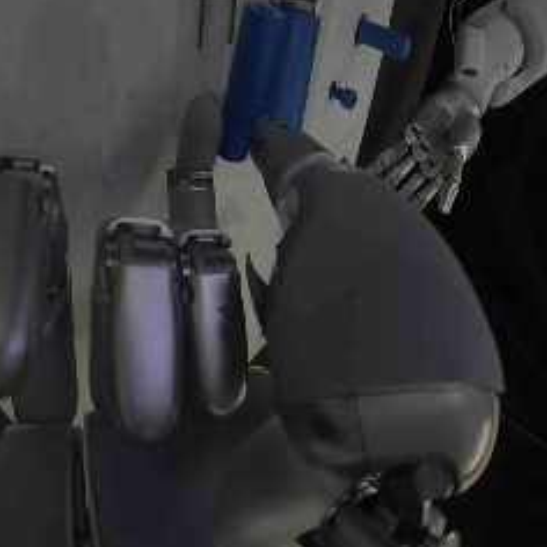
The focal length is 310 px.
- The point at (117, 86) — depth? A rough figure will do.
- 10 cm
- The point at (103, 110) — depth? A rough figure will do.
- 10 cm
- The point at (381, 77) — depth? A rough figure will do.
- 33 cm
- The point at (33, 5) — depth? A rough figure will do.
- 6 cm
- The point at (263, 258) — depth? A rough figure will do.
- 27 cm
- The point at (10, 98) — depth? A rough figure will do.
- 7 cm
